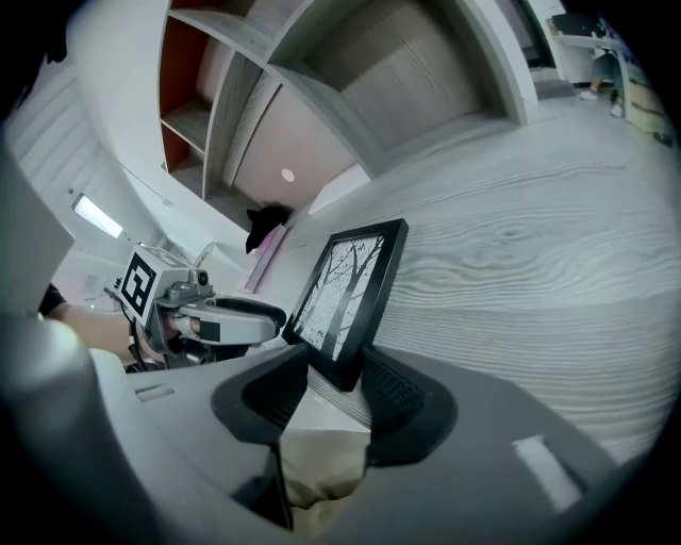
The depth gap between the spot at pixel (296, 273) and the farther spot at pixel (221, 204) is 29.5 cm.
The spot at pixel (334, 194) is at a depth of 35.7 cm.
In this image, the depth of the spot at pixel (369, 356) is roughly 9.0 cm.
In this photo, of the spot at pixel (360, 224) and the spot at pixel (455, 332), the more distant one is the spot at pixel (360, 224).
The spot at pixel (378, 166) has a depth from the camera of 26.3 cm.
